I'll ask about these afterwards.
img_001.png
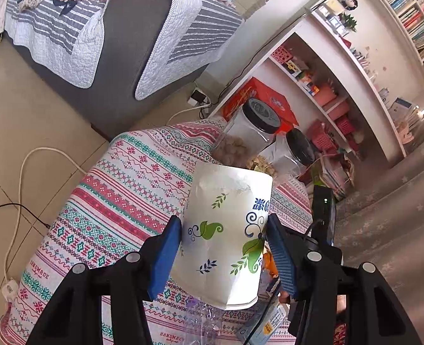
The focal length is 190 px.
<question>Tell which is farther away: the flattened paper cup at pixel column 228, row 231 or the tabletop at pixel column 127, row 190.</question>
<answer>the tabletop</answer>
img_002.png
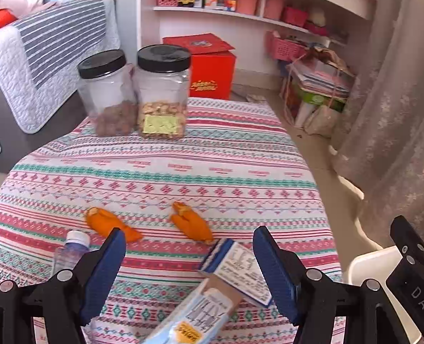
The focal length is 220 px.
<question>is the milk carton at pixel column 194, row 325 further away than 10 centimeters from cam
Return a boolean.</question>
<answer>true</answer>
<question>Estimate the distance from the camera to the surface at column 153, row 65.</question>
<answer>30.4 centimeters</answer>
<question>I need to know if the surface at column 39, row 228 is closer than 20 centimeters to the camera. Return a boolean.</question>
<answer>false</answer>
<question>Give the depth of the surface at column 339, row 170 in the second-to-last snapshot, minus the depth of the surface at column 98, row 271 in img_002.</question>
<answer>87.2 centimeters</answer>
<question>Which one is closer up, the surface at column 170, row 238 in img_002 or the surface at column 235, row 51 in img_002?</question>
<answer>the surface at column 170, row 238 in img_002</answer>
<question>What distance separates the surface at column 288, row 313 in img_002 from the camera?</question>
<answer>6.6 centimeters</answer>
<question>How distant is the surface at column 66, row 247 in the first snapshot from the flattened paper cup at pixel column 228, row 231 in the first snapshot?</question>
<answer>23.8 centimeters</answer>
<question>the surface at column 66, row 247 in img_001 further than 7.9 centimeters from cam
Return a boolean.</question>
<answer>true</answer>
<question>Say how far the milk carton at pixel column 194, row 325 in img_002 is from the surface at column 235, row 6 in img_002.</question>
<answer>112.4 centimeters</answer>
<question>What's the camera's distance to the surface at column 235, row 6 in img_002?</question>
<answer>81.0 centimeters</answer>
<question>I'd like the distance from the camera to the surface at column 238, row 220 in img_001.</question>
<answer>10.0 centimeters</answer>
